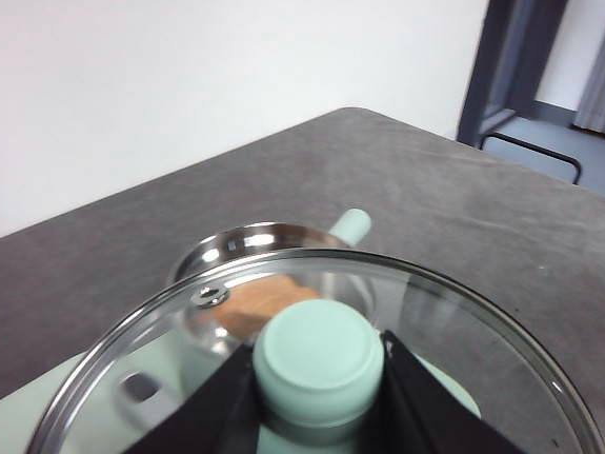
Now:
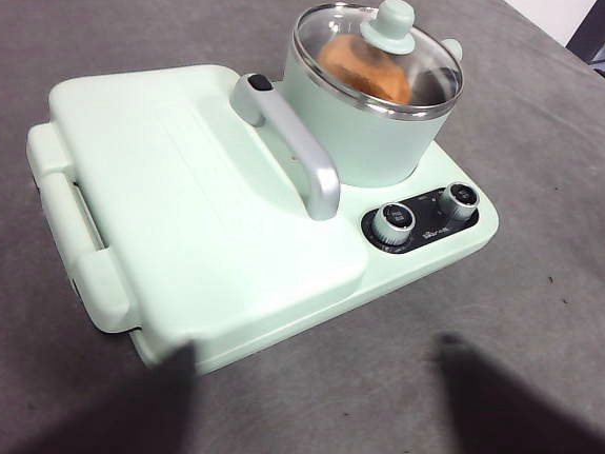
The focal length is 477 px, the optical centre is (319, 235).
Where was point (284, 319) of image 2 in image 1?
out of view
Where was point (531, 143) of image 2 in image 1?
[471, 264]
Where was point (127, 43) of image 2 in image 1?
out of view
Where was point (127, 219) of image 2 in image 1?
out of view
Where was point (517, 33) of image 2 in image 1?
[411, 145]
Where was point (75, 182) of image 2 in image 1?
out of view
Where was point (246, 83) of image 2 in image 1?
[119, 388]
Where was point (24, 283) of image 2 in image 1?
out of view
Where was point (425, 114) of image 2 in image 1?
hidden
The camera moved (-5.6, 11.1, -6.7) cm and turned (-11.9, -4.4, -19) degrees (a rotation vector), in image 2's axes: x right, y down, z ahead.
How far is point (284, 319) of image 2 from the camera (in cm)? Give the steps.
Same point in image 1: out of view, so can't triangulate
Depth: about 32.4 cm
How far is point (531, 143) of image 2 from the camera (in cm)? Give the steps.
Same point in image 1: (471, 264)
Lens distortion: small
Without the rotation = (471, 264) rotated by (11.9, 4.4, 19) degrees = (510, 221)
Shift in y = 221 - 143 = 78 px
Pixels from centre = 221 - 235 = -14 px
Depth = (focal length * move down - pixels from centre * move ahead) / shift = (477 * 11.1 - (-14) * (-6.7)) / 78 = (5294.7 - 93.8) / 78 = 5200.9 / 78 = 66.7 cm
